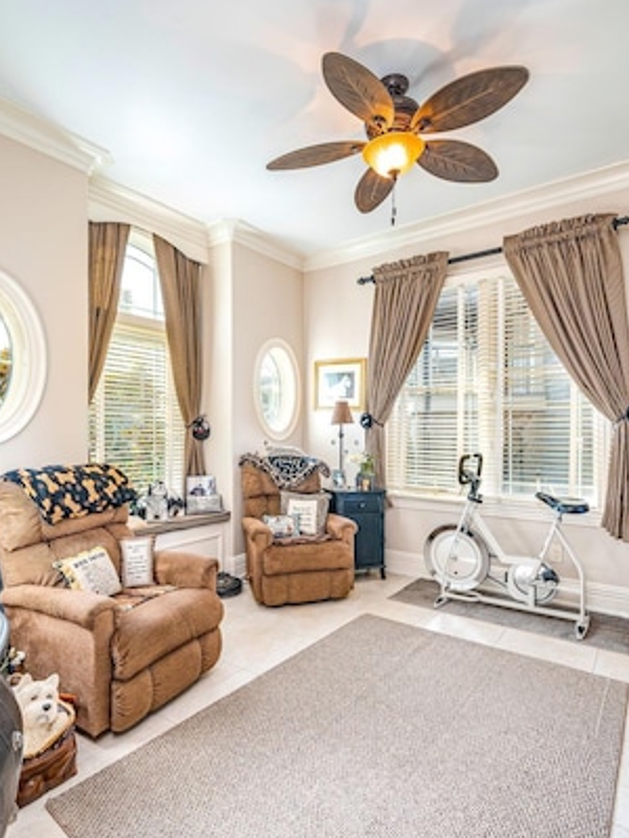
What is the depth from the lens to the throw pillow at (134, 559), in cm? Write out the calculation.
Edge pixels: (136, 536), (136, 588)
True span parallel to the image plane ≈ 29.5 cm
Span in pixels = 588 − 536 = 52 px
Focal length ≈ 490 px
Depth = focal length × true span ÷ span in pixels = 490 × 29.5 ÷ 52 = 278.0 cm
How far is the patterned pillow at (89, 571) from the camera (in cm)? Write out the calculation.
Edge pixels: (67, 585), (115, 567)
True span parallel to the image plane ≈ 27.1 cm
Span in pixels = √((115 − 67)² + (585 − 567)²) = 51 px
Depth = focal length × true span ÷ span in pixels = 490 × 27.1 ÷ 51 = 260.4 cm
